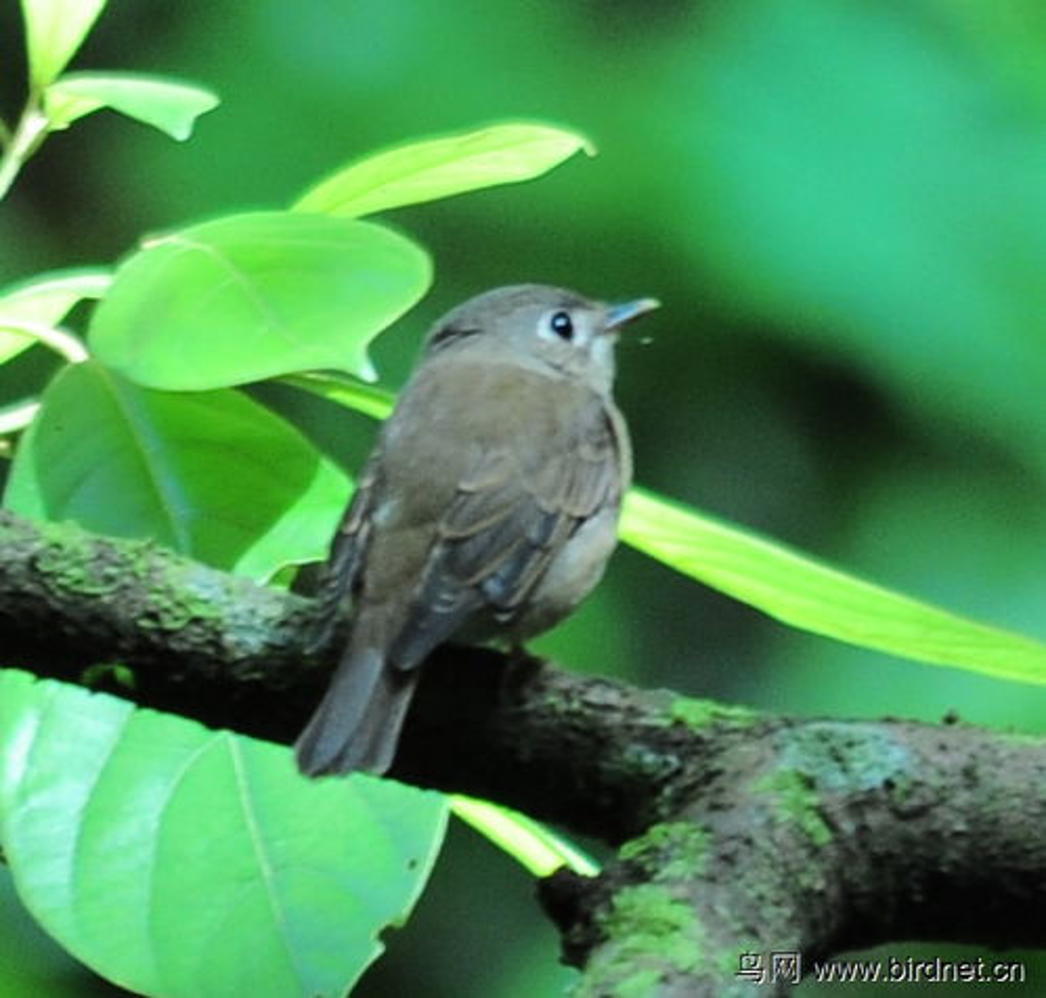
Question: Tell me which of the small brown bird @ <476, 504> and the large green leaf @ <256, 300> sits nearer to the lens.
Answer: the large green leaf

Question: The spot at <705, 774> is how far from the camera?
Answer: roughly 0.662 m

Question: distance from camera to the spot at <655, 812>?
Answer: roughly 0.664 m

Question: How far is the spot at <319, 621> from where the picture was taken?
Answer: roughly 0.704 m

